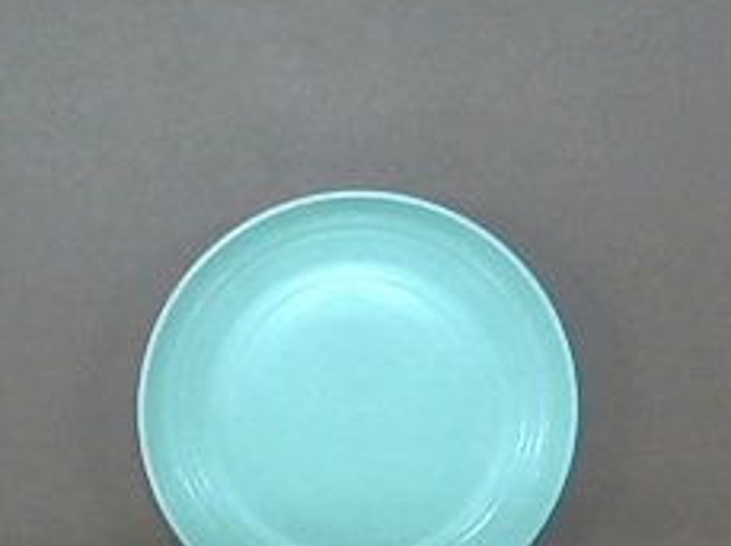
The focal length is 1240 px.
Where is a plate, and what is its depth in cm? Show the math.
Pixel: (355, 375)
Opposite edges: (138, 410), (576, 410)
Span in pixels = 576 - 138 = 438 px
Real span ≈ 19.7 cm
Depth = focal length × real span / span in pixels = 1240 × 19.7 / 438 = 55.8 cm
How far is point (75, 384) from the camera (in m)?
0.573
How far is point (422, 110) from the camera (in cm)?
56.4
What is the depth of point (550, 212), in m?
0.573
